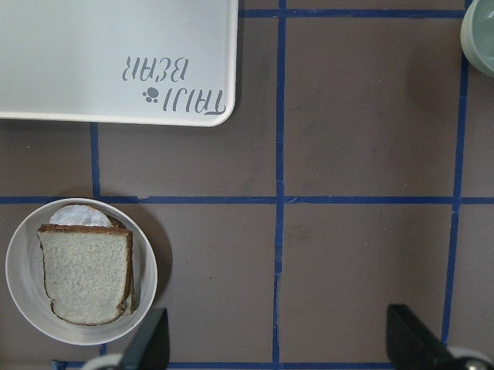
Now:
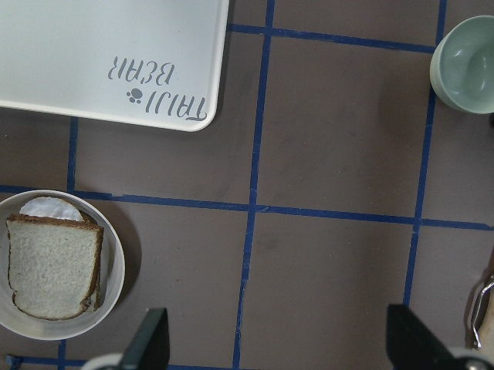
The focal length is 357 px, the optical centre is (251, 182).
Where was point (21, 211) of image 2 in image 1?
[51, 221]
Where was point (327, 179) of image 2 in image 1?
[357, 163]
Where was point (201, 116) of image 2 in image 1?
[219, 110]
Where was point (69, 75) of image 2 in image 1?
[83, 80]
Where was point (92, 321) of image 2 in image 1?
[130, 324]
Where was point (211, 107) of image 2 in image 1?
[230, 99]
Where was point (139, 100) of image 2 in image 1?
[156, 99]
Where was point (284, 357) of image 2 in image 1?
[325, 349]
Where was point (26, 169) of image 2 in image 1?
[51, 178]
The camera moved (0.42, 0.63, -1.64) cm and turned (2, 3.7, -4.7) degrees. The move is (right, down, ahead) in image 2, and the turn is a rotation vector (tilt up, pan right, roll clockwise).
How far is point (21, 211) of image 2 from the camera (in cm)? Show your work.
Match in image 1: (51, 221)
Lens distortion: small
Without the rotation = (51, 221) rotated by (-2, -3.7, 4.7) degrees = (16, 217)
Shift in y = 217 − 211 = 6 px, too small to triangulate
Estimated depth ≈ 46.3 cm
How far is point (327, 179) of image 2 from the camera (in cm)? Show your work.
Match in image 1: (357, 163)
Lens distortion: small
Without the rotation = (357, 163) rotated by (-2, -3.7, 4.7) degrees = (333, 183)
Shift in x = 333 − 327 = 6 px, too small to triangulate
Estimated depth ≈ 50.2 cm
